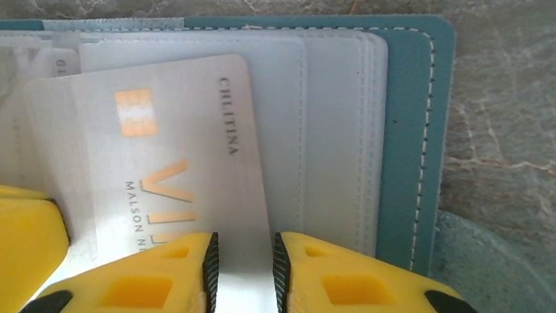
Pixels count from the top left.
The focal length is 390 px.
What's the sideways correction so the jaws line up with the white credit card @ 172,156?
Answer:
Left: 1.7 cm
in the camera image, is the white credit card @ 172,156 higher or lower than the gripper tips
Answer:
Higher
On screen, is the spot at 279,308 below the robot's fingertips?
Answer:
Yes
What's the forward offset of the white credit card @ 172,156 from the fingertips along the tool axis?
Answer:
Approx. 0.6 cm
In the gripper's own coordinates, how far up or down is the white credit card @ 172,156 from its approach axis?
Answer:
Up: 2.3 cm
